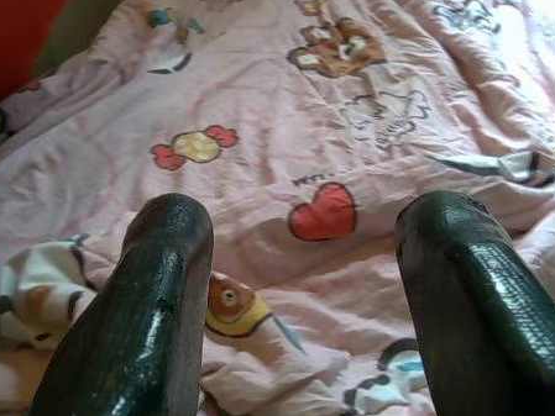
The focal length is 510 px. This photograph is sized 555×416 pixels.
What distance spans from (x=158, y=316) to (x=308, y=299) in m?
0.40

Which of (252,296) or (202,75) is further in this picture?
(202,75)

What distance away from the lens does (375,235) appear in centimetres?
48.0

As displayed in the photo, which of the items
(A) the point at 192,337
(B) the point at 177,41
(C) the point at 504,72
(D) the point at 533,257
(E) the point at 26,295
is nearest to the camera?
(A) the point at 192,337

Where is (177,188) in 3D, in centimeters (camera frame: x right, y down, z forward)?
(-12.0, -2.3, 59.0)

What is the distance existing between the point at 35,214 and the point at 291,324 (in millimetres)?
312

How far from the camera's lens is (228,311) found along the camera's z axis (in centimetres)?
38.7

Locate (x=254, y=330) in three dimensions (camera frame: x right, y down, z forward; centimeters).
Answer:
(-1.8, 9.0, 37.0)

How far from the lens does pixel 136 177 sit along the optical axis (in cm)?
60.3

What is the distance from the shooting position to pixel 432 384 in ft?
0.29

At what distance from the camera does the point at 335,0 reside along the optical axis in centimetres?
99.6

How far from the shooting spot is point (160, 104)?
69.3 cm

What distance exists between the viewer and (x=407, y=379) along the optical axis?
0.39 metres

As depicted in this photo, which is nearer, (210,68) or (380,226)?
(380,226)

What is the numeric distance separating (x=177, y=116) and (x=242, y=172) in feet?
0.49

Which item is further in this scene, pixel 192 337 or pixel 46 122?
pixel 46 122

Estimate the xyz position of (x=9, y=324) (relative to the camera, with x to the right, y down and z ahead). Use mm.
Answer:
(-220, 95, 403)

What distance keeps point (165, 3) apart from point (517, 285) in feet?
3.14

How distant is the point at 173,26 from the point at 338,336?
0.66 metres

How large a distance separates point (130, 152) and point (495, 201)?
16.79 inches

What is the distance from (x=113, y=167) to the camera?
60.3 cm

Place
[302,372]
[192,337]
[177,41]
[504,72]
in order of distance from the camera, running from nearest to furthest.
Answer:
1. [192,337]
2. [302,372]
3. [504,72]
4. [177,41]

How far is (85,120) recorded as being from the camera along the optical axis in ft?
2.07
